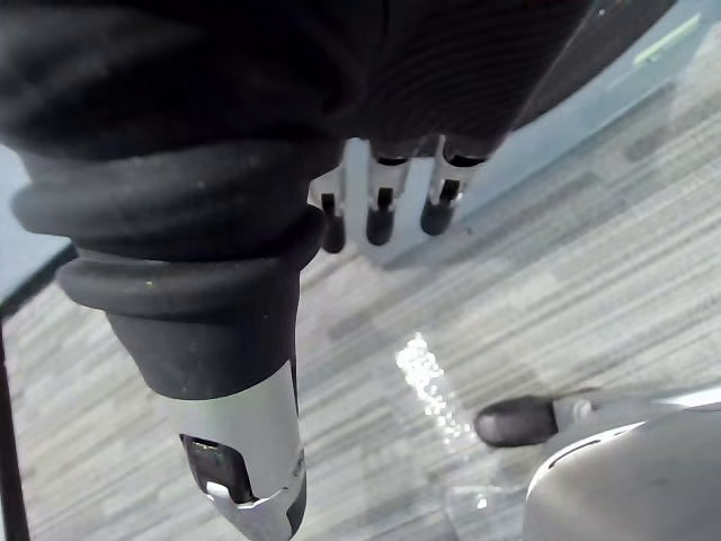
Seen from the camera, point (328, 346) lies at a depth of 63.9 centimetres.
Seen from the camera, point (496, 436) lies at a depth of 50.8 centimetres.
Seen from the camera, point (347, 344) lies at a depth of 62.7 centimetres.
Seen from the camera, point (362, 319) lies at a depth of 62.6 centimetres.
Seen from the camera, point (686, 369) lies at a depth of 44.1 centimetres.
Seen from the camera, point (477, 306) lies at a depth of 55.6 centimetres.
